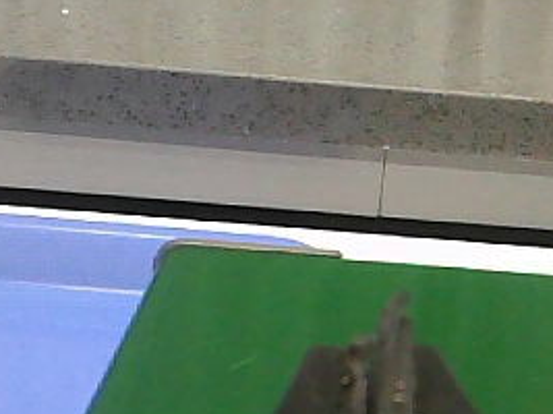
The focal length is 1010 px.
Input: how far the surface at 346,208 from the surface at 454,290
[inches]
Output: Close to 8.7 in.
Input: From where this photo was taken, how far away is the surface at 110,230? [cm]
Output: The camera is 54.2 cm from the surface at 110,230.
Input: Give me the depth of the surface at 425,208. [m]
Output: The depth is 0.630 m.
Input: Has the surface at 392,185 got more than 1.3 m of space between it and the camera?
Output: nope
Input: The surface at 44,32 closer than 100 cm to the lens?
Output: yep
